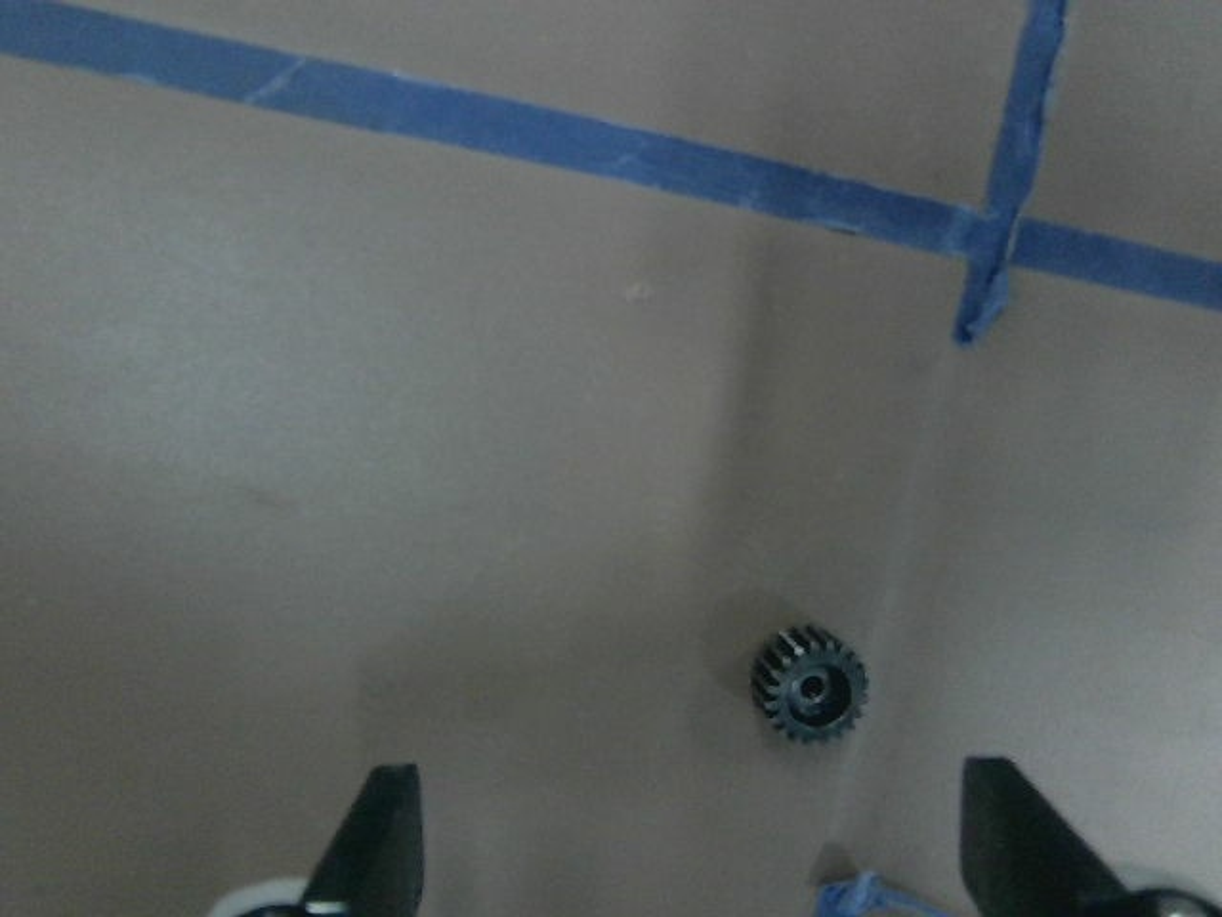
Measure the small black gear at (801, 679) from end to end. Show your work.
True size ≈ 2.3 cm
Opposite edges: (761, 649), (854, 719)
Size in the image = √((854 − 761)² + (719 − 649)²) = 116 px
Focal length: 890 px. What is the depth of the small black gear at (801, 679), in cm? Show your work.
Distance from the camera = focal length × true size / size in the image = 890 × 2.3 / 116 = 17.6 cm
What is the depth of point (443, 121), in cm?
15.9
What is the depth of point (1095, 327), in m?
0.186
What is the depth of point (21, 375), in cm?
15.4
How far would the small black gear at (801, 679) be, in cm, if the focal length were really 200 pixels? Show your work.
Distance from the camera = focal length × true size / size in the image = 200 × 2.3 / 116 = 4.0 cm
